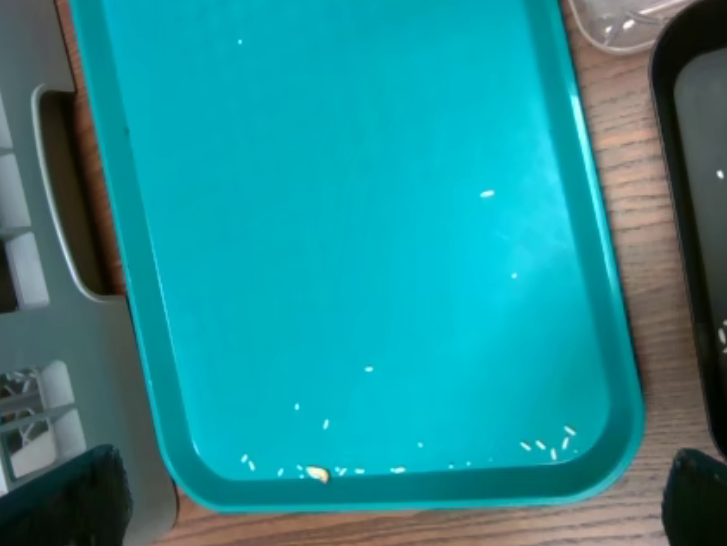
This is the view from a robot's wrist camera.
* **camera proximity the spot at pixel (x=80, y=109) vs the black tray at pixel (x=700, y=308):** The black tray at pixel (x=700, y=308)
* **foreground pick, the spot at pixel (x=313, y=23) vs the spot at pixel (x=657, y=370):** The spot at pixel (x=657, y=370)
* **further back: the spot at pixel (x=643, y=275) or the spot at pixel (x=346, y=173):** The spot at pixel (x=346, y=173)
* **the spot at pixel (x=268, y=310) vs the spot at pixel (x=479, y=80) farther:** The spot at pixel (x=268, y=310)
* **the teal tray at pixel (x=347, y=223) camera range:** 32 centimetres
